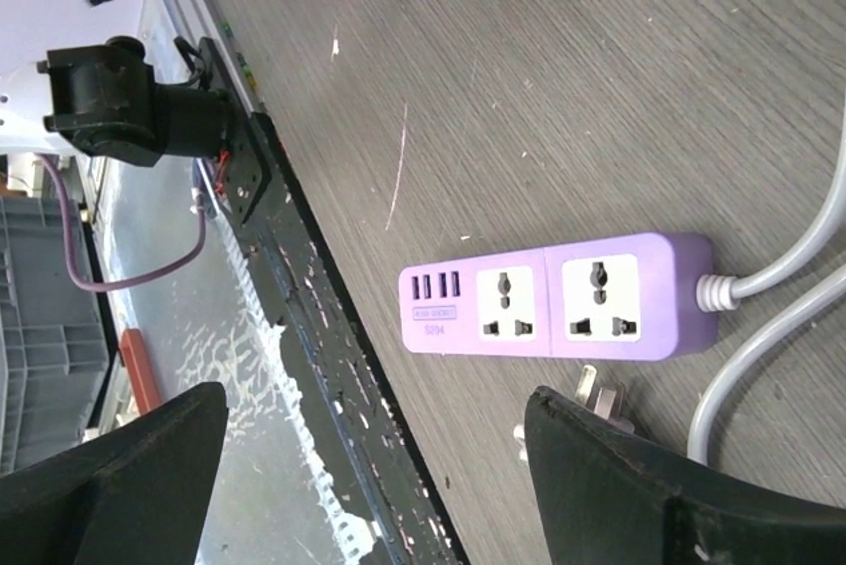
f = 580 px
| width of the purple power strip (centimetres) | 4.7 |
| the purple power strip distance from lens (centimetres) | 23.3 |
